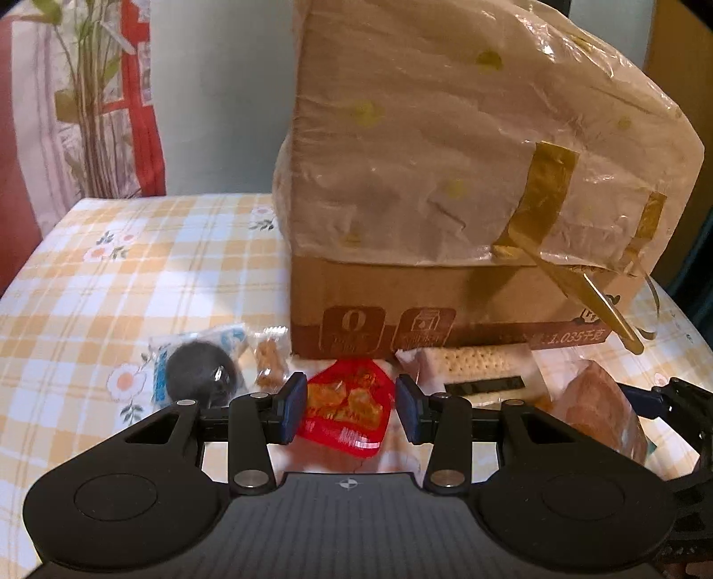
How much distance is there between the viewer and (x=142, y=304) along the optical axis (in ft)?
0.757

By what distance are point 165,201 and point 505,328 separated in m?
0.398

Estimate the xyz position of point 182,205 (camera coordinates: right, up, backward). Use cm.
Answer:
(-19.8, 11.6, -35.2)

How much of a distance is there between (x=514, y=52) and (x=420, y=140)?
5.6cm

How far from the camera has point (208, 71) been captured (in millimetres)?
808

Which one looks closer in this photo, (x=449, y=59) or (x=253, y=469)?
(x=253, y=469)

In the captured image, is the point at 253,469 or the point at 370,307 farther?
the point at 370,307

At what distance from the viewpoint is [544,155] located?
0.402 feet

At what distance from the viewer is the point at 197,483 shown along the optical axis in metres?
0.055

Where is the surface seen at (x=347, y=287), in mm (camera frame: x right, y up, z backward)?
(-1, 8, -171)

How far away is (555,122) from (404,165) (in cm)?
7.4

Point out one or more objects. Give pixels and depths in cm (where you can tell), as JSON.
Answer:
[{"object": "red snack packet", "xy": [346, 408], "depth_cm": 16.9}, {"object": "cardboard box", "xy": [446, 201], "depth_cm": 13.9}, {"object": "clear wrapper", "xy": [201, 374]}, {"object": "orange wrapped cake", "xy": [597, 410], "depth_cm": 14.2}, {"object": "checked tablecloth", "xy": [134, 285], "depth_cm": 24.5}, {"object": "cracker pack", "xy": [479, 372], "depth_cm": 19.8}]

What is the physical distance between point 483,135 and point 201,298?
223 mm

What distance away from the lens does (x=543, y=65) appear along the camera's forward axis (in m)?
0.090

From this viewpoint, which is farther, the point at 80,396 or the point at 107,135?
the point at 107,135

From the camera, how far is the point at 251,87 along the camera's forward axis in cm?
97.6

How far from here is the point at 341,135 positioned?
11.6cm

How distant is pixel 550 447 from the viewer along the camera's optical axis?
6.4cm
